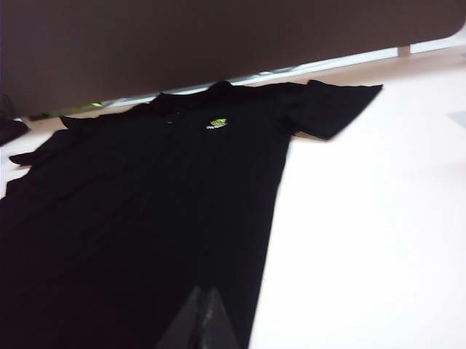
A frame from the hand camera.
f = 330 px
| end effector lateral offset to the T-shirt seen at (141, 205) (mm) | left by 122 |
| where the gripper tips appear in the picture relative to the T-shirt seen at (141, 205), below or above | below |
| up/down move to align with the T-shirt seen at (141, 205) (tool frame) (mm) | down by 180 |
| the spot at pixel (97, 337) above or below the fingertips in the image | below |
